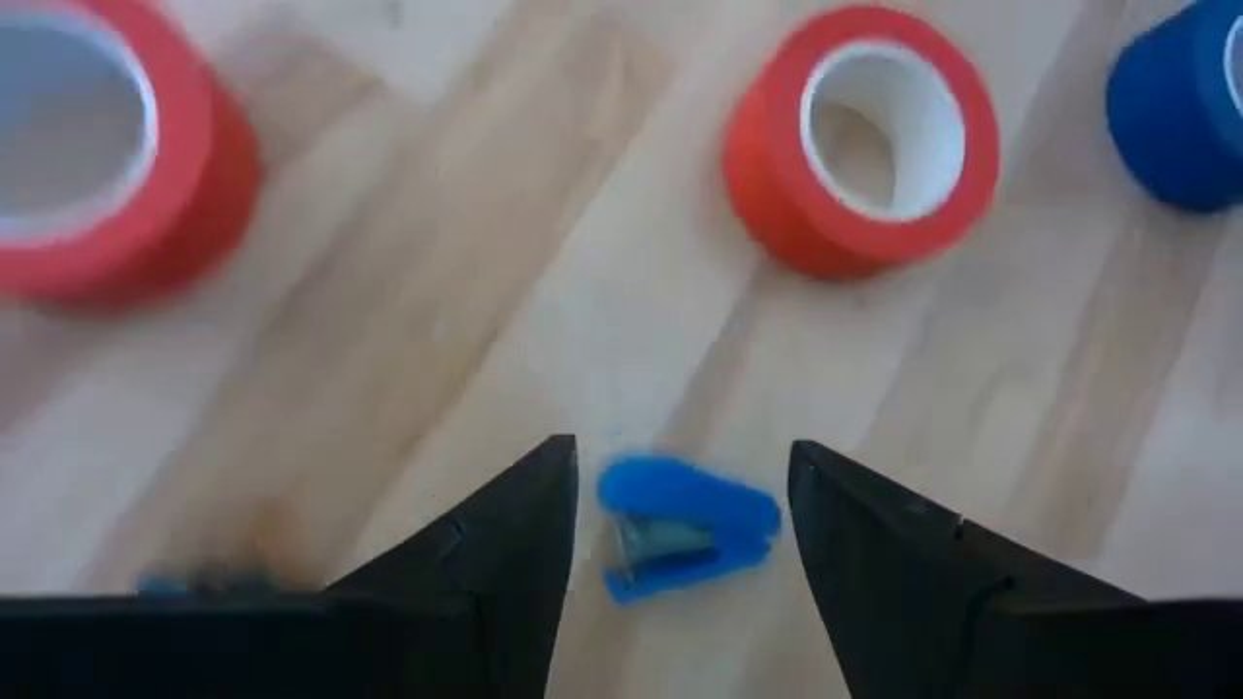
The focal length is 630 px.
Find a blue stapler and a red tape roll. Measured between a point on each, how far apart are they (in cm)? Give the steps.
Blue stapler: at (696, 521), depth ≈ 13.6 cm
Red tape roll: at (865, 59), depth ≈ 14.9 cm
Difference in the image plane ≈ 11.5 cm
Depth difference = 14.9 − 13.6 = 1.3 cm
Total distance = √(difference in the image plane² + depth difference²) = √(11.5² + 1.3²) = 11.6 cm
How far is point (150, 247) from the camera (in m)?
0.113
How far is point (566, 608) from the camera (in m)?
0.143
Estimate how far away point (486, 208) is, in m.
0.149
